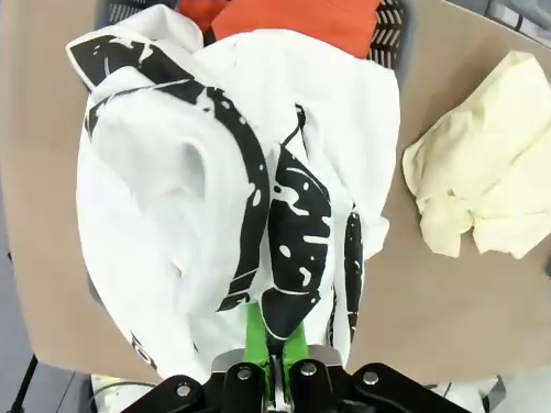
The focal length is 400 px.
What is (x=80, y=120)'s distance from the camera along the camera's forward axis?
0.376m

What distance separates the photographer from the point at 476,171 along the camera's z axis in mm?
396

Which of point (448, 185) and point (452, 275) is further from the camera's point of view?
point (452, 275)

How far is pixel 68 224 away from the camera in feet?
1.403

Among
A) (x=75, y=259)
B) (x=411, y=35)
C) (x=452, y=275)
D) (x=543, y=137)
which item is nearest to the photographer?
(x=411, y=35)

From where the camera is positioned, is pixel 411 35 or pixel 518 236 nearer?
pixel 411 35

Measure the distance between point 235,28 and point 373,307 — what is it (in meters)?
0.427

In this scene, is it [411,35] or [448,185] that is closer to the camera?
[411,35]

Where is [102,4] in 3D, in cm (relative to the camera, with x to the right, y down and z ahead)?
(-11.4, -13.6, 22.5)

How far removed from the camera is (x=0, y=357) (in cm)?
163.7

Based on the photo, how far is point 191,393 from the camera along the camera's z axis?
9.5 cm

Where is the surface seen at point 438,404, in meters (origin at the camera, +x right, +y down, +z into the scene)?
(0.041, 0.049, 0.084)

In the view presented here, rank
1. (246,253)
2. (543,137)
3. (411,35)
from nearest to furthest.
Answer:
(246,253) < (411,35) < (543,137)

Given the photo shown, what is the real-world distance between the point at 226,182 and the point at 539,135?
41.2 cm

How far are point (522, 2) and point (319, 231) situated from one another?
1542mm

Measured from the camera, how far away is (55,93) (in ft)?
1.176

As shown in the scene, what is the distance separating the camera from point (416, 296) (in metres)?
0.544

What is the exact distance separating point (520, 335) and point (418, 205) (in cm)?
44.1

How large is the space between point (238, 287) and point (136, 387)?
0.762 meters

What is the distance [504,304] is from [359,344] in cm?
26.7

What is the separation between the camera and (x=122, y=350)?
529 millimetres

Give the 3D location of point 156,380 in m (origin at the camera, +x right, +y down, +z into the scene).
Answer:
(-0.185, 0.274, 0.565)

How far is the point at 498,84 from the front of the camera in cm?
35.2
